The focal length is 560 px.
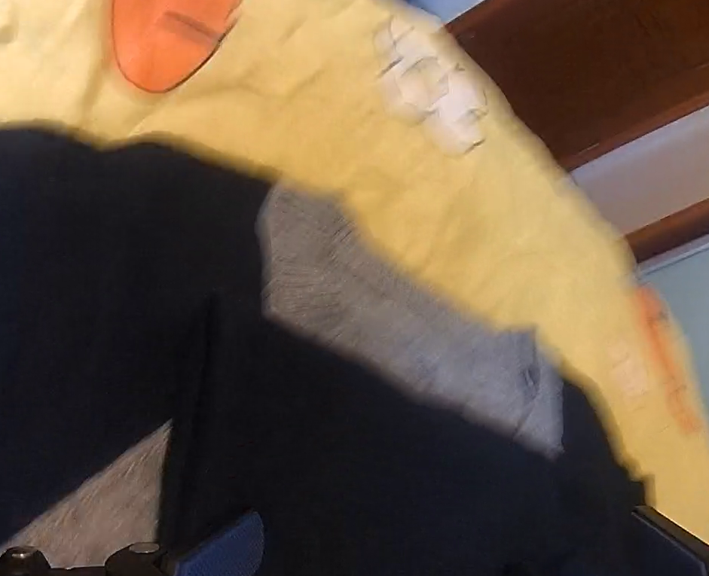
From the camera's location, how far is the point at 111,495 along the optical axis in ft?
0.387

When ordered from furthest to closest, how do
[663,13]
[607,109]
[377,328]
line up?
[607,109] → [663,13] → [377,328]

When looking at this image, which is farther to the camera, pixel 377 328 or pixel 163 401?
pixel 377 328

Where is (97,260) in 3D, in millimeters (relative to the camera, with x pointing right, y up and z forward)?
(-67, 9, 137)

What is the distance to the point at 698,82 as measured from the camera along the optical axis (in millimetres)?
1941

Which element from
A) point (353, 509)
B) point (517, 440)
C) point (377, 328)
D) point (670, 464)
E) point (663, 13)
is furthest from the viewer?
point (663, 13)

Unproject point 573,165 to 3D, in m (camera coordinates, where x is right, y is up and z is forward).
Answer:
(0.963, 0.582, 2.388)

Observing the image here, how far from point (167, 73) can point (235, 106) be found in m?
0.030

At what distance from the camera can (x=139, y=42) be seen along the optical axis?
6.81 inches

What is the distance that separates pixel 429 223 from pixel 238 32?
0.125 meters

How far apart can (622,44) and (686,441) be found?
6.301ft

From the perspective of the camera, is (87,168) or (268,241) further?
(268,241)

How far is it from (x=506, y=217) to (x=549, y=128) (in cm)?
214.3

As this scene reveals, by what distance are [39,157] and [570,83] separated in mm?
2291

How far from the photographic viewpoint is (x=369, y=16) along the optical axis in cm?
31.0

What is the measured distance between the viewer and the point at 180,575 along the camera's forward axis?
3.60 inches

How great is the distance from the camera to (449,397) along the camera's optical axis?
0.227 meters

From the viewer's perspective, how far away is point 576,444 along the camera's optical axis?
0.295 m

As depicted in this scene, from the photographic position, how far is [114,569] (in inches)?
3.27

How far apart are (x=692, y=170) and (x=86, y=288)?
2303 millimetres

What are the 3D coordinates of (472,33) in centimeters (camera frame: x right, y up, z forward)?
(40.5, 97.6, 195.8)

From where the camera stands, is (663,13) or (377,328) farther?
(663,13)

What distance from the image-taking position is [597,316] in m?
0.399
